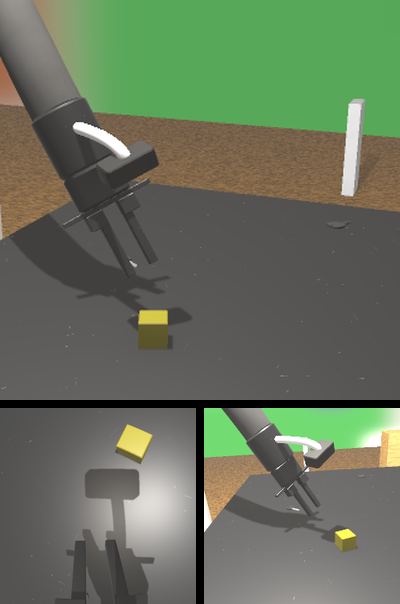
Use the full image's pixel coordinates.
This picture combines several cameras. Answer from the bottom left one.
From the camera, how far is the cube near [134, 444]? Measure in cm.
~13.3 cm
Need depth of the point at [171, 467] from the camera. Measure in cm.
~15.2 cm
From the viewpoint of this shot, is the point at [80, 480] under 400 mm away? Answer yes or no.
yes
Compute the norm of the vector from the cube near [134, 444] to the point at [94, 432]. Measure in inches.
~2.8 in
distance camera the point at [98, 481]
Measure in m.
~0.178 m
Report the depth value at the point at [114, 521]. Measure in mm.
~177 mm
